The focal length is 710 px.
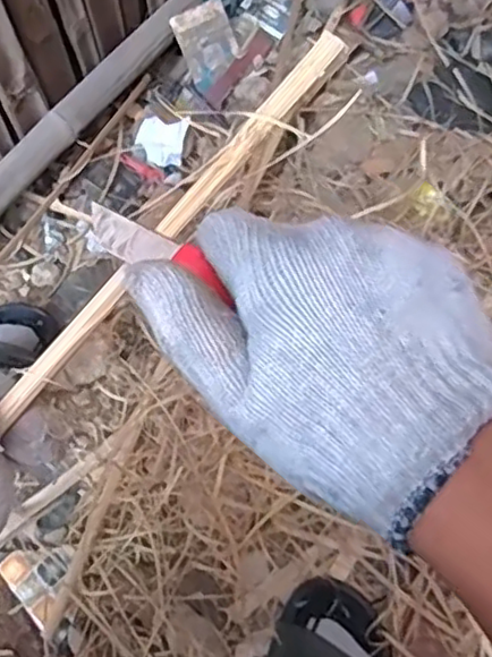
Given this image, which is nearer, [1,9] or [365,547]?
[1,9]

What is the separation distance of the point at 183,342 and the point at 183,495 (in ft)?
1.79

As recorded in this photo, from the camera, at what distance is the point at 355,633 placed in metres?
0.70

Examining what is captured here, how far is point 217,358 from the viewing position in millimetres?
256

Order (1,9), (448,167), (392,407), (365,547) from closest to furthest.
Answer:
1. (392,407)
2. (1,9)
3. (365,547)
4. (448,167)

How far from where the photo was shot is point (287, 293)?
0.25 m

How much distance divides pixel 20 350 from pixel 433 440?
64.1cm

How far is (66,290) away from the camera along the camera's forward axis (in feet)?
2.82

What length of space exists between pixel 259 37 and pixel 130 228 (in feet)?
2.39

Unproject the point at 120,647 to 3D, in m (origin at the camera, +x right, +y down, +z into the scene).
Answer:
(-0.127, 0.318, 0.733)

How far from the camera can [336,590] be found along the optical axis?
71.5 cm

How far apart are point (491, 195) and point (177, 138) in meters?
0.38

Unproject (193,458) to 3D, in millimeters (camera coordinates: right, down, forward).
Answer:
(-57, 137, 769)

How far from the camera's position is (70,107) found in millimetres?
832

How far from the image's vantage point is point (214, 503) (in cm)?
76.6

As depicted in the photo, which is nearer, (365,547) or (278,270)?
(278,270)

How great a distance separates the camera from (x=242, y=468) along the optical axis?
0.76 meters

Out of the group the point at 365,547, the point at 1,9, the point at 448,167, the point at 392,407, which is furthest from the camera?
the point at 448,167

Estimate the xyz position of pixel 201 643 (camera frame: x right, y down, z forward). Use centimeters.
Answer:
(-4.6, 30.8, 72.5)

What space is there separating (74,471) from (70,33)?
1.642ft

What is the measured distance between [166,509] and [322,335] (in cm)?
56.6

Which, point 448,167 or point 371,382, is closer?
point 371,382

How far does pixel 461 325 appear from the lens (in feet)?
0.86
